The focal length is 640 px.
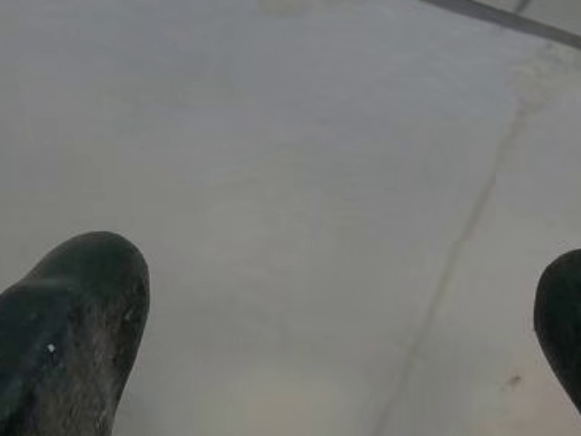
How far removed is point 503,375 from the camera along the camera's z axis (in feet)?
2.288

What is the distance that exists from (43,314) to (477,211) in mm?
554

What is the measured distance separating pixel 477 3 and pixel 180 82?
0.241 meters

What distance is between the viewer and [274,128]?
20.96 inches

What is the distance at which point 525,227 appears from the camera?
601mm

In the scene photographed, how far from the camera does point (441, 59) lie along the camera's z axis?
0.515 metres

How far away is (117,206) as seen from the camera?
554 millimetres

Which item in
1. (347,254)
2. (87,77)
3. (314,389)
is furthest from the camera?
(314,389)

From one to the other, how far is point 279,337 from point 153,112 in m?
0.259

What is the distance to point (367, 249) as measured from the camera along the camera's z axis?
23.56 inches

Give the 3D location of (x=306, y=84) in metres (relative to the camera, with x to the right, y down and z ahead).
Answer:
(0.013, -0.108, 0.517)

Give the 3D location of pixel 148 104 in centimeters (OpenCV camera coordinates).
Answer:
(-11.3, -9.0, 51.3)

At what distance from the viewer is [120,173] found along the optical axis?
0.540 m

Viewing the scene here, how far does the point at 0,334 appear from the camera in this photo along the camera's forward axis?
0.226ft

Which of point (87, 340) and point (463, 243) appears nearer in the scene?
point (87, 340)

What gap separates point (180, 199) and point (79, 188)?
84mm

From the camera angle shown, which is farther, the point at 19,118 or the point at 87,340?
the point at 19,118

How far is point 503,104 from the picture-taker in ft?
1.768

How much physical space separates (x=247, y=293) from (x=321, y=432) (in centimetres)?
21.4

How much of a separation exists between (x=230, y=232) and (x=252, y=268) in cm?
4.4

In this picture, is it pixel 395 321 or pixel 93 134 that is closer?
pixel 93 134

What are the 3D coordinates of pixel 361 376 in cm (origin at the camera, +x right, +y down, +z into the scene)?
(7.5, 16.9, 67.8)

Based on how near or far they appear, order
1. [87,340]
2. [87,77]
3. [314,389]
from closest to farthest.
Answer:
[87,340] < [87,77] < [314,389]
